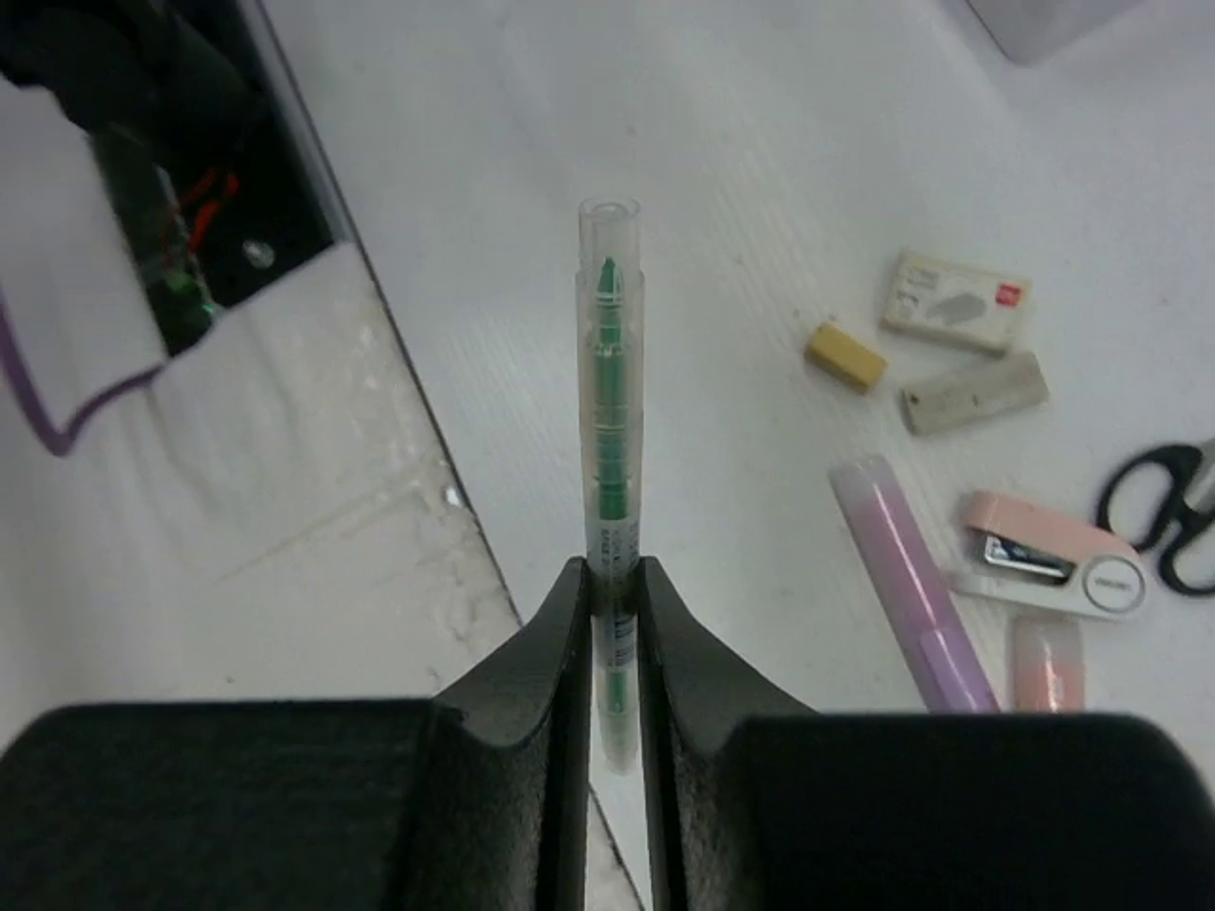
Operator: Longest visible extent of the grey eraser? I need it in centimeters. Write numbers in words.
Robot: six centimetres
Operator: Longest visible extent of the small yellow block? I need it in centimeters. Write numbers in words.
Robot: three centimetres
Operator: will need to grip the grey eraser, how wide is it
I need it in centimeters. Write numbers in words.
Robot: two centimetres
Operator: distance the purple marker located at (914, 583) and the grey eraser located at (974, 391)
I need it in centimeters. Write numbers in words.
Robot: eight centimetres
Operator: Estimate the small yellow block's real width, not how big it looks in the image. I need it in centimeters. Write numbers in words.
Robot: two centimetres
